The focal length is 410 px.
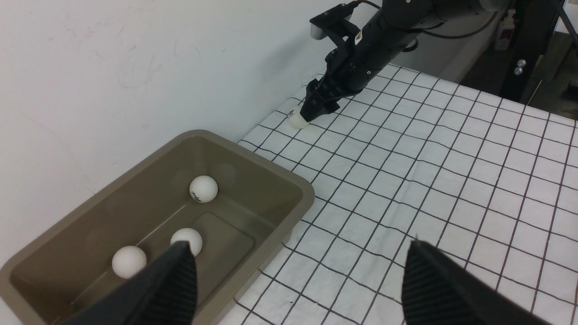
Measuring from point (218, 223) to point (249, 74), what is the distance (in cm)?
24.9

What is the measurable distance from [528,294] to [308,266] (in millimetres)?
263

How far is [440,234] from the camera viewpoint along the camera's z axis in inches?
21.93

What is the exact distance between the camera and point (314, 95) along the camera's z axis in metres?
0.598

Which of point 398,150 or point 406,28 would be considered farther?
point 398,150

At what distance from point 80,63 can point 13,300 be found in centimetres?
24.7

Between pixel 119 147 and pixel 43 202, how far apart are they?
104 mm

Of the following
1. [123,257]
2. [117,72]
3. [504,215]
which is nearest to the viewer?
[117,72]

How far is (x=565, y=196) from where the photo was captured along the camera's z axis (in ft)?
1.940

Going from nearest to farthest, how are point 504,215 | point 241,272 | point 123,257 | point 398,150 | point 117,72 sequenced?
point 241,272 → point 117,72 → point 123,257 → point 504,215 → point 398,150

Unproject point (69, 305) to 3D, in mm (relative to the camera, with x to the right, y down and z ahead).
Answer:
(-267, 167, 495)

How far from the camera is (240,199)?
0.596m

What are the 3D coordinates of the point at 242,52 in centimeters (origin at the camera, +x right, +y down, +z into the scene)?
(-7.3, -17.7, 62.5)

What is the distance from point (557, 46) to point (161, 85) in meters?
0.831

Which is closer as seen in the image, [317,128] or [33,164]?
[33,164]

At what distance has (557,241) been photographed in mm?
538

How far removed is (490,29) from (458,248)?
77.78 inches

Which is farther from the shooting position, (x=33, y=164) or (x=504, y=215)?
(x=504, y=215)

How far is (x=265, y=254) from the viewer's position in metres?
0.435

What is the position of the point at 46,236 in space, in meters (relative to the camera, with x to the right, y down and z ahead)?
(-0.273, 0.077, 0.458)

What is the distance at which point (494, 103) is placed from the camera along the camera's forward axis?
0.759m

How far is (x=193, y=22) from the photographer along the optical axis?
1.709 ft

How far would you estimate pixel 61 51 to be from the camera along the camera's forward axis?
0.399m
